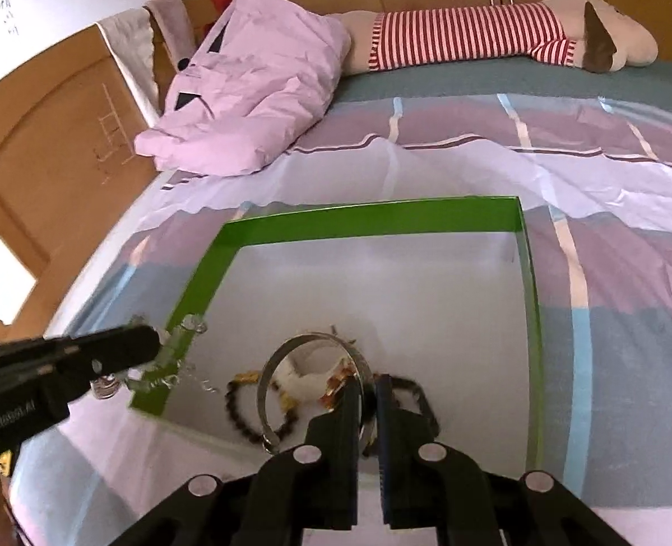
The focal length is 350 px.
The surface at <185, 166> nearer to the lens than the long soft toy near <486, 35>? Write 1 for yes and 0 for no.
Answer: 1
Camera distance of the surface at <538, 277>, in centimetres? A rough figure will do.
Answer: That's 26 cm.
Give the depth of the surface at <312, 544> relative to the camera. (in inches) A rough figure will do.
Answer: 7 in, roughly.
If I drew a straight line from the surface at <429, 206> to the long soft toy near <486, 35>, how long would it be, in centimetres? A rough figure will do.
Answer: About 77 cm apart.
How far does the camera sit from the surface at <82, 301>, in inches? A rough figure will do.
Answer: 20 in from the camera.
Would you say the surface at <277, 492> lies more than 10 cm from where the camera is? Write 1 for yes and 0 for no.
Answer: 0
